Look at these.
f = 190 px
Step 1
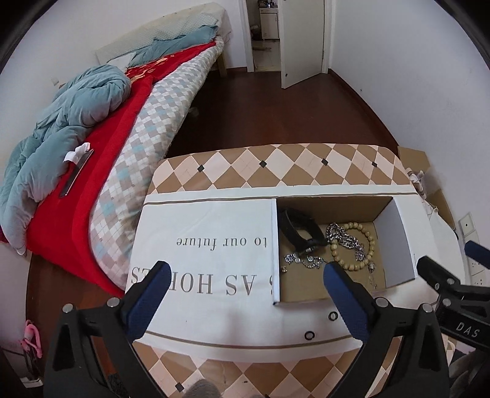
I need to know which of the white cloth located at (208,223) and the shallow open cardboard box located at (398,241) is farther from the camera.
The white cloth
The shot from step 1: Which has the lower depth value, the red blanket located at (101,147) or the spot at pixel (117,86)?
The red blanket located at (101,147)
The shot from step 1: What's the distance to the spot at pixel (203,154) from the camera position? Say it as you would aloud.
Thirty-eight centimetres
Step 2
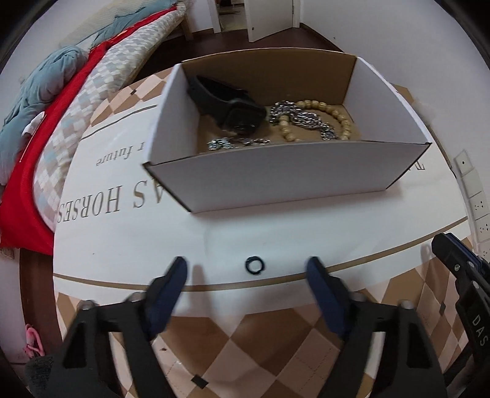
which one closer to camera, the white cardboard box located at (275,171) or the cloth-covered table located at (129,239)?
The white cardboard box
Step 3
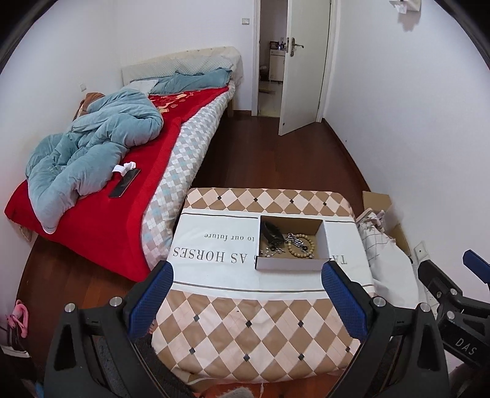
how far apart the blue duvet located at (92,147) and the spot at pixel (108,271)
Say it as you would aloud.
Seventy-one centimetres
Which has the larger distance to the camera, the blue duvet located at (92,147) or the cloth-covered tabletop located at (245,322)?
The blue duvet
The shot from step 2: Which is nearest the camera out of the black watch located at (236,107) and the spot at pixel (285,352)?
The spot at pixel (285,352)
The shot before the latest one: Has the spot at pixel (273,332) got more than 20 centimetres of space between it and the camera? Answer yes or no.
No
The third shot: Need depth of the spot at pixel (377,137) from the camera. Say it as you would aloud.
One hundred eight centimetres
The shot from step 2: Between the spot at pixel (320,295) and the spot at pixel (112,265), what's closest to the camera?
The spot at pixel (320,295)
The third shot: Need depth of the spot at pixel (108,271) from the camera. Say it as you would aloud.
Eighty-four centimetres
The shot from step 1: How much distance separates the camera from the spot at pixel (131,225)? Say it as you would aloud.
Thirty-four centimetres
